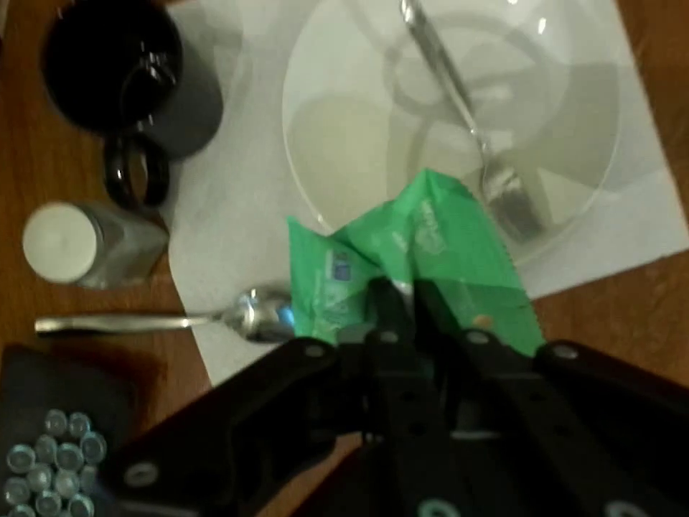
Is the green packet near (436, 248) less than 30 centimetres away from where the picture was taken? (Y/N)
Y
From where this photo was taken, how far away is the plate near (372, 121)?
37.5 centimetres
How far from the camera would you say the black mug near (189, 100) is?
31.5 centimetres
Looking at this photo, is pixel (54, 362) farther from the camera than pixel (509, 299)? (Y/N)
Y
Work out how far pixel (544, 199) is from the camera's viewpoint.
36.6 centimetres
